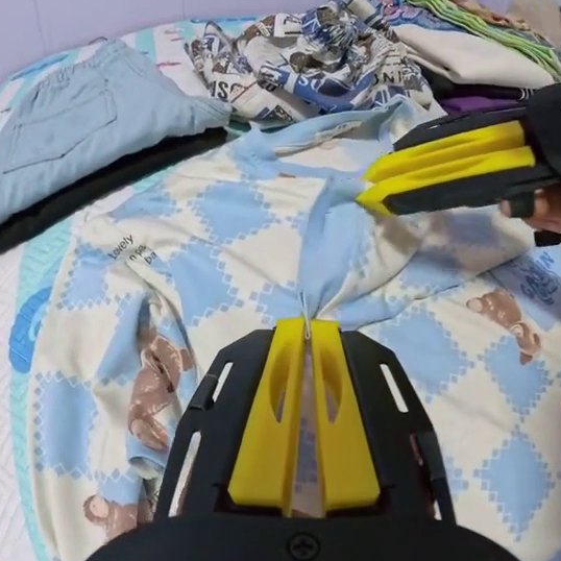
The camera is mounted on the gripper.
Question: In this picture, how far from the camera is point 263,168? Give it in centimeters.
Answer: 35.3 cm

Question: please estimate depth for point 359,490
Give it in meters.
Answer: 0.055 m

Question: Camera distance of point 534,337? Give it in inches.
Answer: 9.4 in

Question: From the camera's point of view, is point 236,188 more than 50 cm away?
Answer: No

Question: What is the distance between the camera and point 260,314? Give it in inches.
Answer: 9.5 in

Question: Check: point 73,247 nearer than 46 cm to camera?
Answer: Yes

